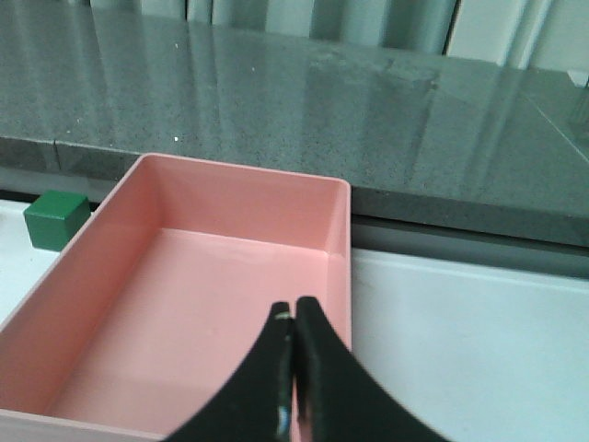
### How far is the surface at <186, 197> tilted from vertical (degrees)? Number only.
1

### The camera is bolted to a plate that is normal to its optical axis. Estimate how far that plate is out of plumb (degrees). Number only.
35

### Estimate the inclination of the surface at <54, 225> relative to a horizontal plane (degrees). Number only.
89

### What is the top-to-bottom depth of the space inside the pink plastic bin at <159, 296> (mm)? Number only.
93

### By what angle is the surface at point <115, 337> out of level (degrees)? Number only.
1

